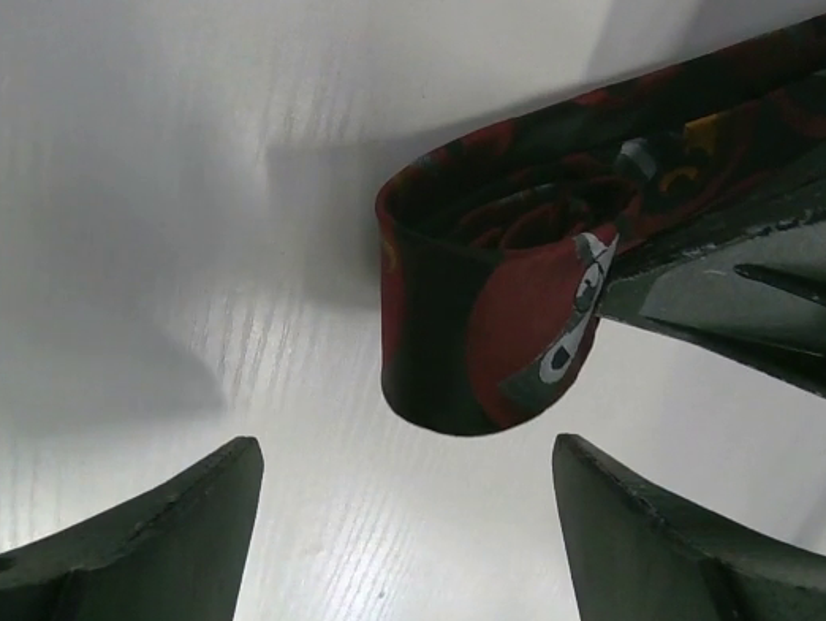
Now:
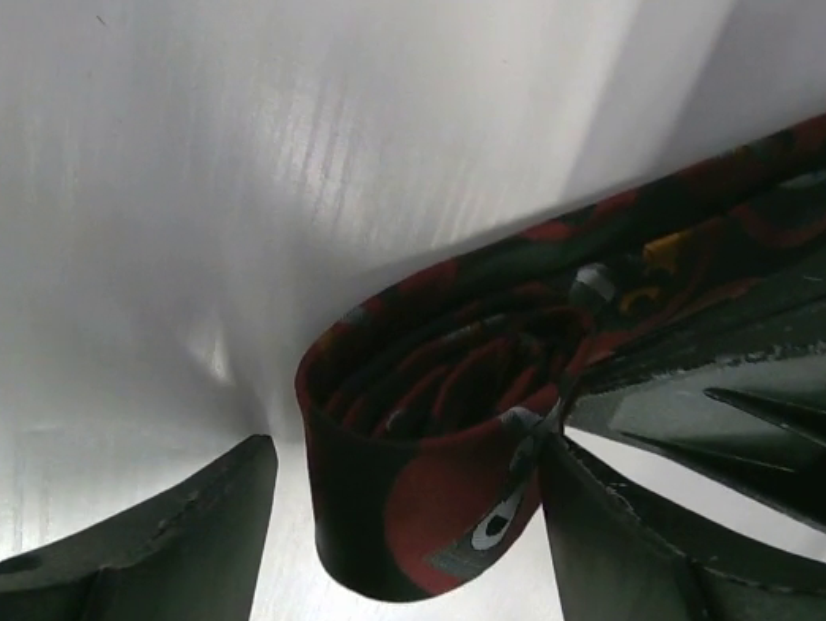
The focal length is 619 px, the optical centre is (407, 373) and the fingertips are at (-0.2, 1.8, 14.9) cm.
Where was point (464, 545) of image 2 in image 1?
[532, 375]
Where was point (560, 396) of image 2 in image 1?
[619, 234]
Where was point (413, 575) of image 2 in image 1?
[484, 404]
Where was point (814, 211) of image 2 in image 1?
out of view
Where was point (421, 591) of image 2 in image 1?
[490, 424]
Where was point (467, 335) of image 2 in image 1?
[520, 199]
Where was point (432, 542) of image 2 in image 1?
[504, 369]
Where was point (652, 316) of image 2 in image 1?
[689, 201]
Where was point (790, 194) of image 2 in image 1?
[823, 81]
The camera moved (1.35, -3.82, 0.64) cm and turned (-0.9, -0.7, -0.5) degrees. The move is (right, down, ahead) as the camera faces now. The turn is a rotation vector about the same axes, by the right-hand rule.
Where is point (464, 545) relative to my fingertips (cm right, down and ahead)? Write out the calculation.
Same point in image 1: (532, 375)
Lens distortion: small
With the camera's turn undone = (532, 375) rotated by (0.9, 0.7, 0.5) degrees = (540, 366)
Parallax in y = 366 - 545 = -179 px
Pixels from centre = 366 - 373 = -7 px
Depth = (focal length * move down - pixels from centre * move ahead) / parallax = (619 * (-3.82) - (-7) * 0.64) / (-179) = (-2364.58 - (-4.48)) / (-179) = -2360.1 / (-179) = 13.2 cm
Right of the camera = (x - centre x) * depth / focal length = (464 - 407) * 13.2 / 619 = 1.2 cm
Down from the camera = (y - centre y) * depth / focal length = (545 - 373) * 13.2 / 619 = 3.7 cm
From the fingertips = (right, down, depth) - fingertips = (1.2, 3.7, 13.2) - (-0.2, 1.8, 14.9) = (1.4, 1.9, -1.7) cm
Is that point where the fingertips would close? maybe
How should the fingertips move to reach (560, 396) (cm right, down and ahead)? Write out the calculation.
Same point in image 1: (619, 234)
Lens distortion: small
With the camera's turn undone = (619, 234) rotated by (0.9, 0.7, 0.5) degrees = (630, 225)
Parallax in y = 225 - 396 = -171 px
Pixels from centre = 225 - 373 = -148 px
Depth = (focal length * move down - pixels from centre * move ahead) / parallax = (619 * (-3.82) - (-148) * 0.64) / (-171) = (-2364.58 - (-94.72)) / (-171) = -2269.86 / (-171) = 13.3 cm
Right of the camera = (x - centre x) * depth / focal length = (560 - 407) * 13.3 / 619 = 3.3 cm
Down from the camera = (y - centre y) * depth / focal length = (396 - 373) * 13.3 / 619 = 0.5 cm
From the fingertips = (right, down, depth) - fingertips = (3.3, 0.5, 13.3) - (-0.2, 1.8, 14.9) = (3.5, -1.3, -1.6) cm
Is that point where the fingertips would close? no
